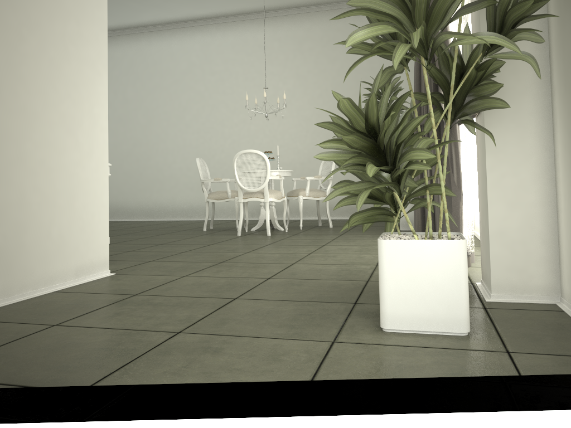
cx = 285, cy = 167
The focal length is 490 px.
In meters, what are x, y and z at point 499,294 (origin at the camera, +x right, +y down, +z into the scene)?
(1.03, 0.61, 2.36)

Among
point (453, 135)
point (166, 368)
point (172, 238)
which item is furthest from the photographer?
point (172, 238)

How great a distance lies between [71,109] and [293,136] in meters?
6.39

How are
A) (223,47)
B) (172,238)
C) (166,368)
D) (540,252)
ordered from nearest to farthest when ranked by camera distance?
(166,368) → (540,252) → (172,238) → (223,47)

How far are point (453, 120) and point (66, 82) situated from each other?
2292mm

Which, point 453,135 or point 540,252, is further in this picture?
point 453,135

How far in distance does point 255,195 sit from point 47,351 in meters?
4.41

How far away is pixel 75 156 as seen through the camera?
10.2 feet

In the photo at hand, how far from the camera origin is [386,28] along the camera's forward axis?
1.74 m

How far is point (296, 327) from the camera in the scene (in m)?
1.97

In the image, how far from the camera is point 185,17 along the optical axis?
971cm

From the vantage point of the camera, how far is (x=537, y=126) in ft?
7.70

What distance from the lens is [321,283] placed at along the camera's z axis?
2.88 m

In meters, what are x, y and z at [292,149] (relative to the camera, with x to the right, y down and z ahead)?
(0.13, -0.35, 9.29)

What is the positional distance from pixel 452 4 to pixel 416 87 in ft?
4.73

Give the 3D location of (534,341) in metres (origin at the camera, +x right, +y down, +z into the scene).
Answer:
(0.88, 0.61, 1.74)

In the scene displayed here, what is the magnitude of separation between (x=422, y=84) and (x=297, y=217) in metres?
6.40

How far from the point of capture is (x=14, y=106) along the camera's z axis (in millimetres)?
2647

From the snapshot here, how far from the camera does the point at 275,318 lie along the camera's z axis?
6.98 feet

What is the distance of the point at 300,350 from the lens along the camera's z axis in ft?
5.55

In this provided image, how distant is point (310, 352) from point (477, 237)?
4.03 meters

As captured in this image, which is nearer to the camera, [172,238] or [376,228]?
[172,238]

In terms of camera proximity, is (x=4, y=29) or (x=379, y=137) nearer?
(x=379, y=137)
